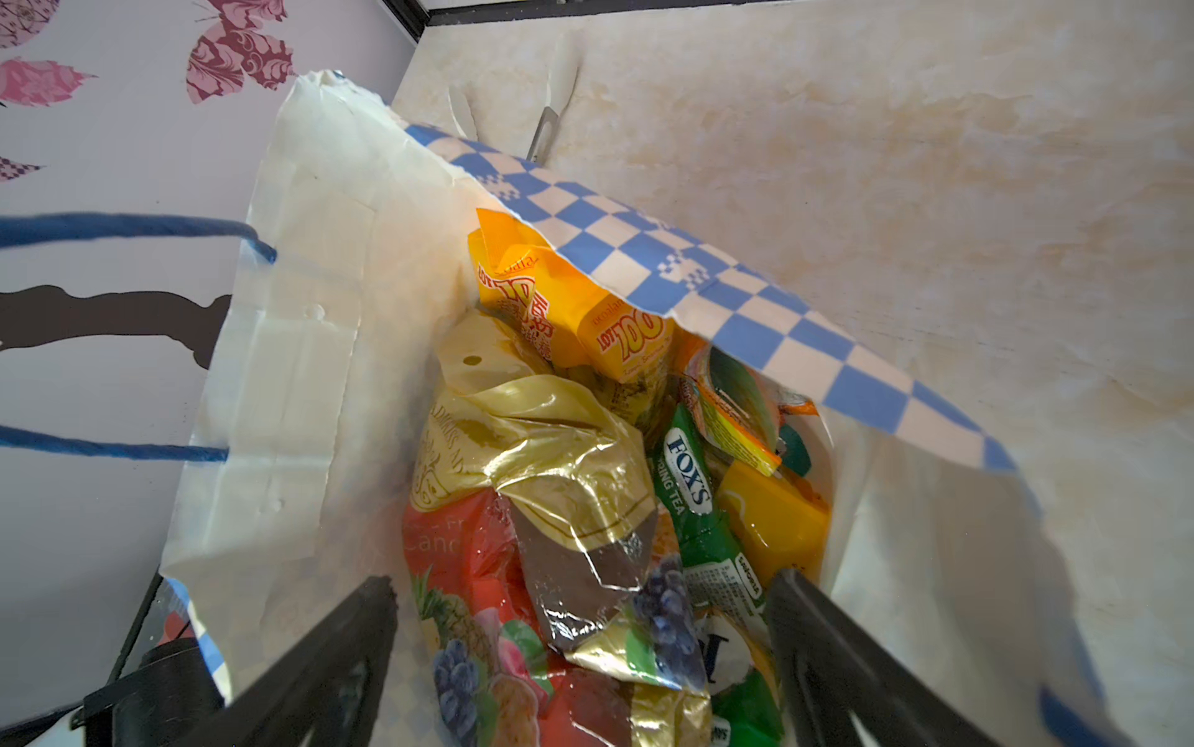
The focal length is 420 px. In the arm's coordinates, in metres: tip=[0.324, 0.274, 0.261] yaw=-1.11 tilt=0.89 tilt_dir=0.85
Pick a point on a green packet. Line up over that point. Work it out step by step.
Green packet: pixel (719, 574)
Where the gripper would land: (668, 554)
Gap right in the image ≈ 0.010 m
Gap up in the image ≈ -0.013 m
Image right, in the arm's axes = (cos(yaw), sin(yaw)) = (cos(-1.11), sin(-1.11)) = (0.445, -0.896)
Image up, in the arm's axes = (-sin(yaw), cos(yaw)) = (0.896, 0.445)
Move = gap right × image right + gap up × image up = 0.010 × (0.445, -0.896) + (-0.013) × (0.896, 0.445) = (-0.007, -0.015) m
Target = tip + move = (0.324, 0.274) + (-0.007, -0.015) = (0.317, 0.259) m
Distance to move = √((-0.007)² + (-0.015)²) = 0.017 m
Already lined up (within 0.02 m)? 0.017 < 0.02, so yes
